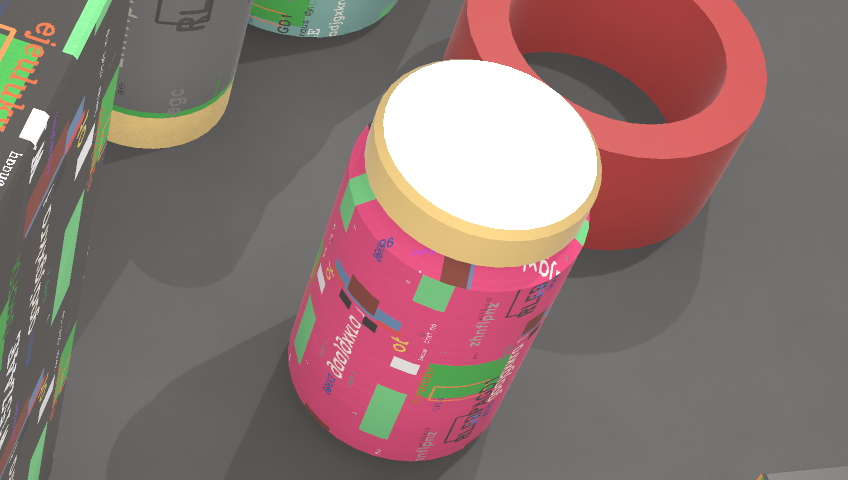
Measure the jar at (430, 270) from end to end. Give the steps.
Physical span ≈ 12.1 cm
Opposite edges: (345, 442), (528, 75)
Apparent span = √((528 − 345)² + (442 − 75)²) = 410 px
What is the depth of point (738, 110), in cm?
57.8
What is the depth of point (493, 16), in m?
0.576
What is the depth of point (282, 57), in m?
0.608
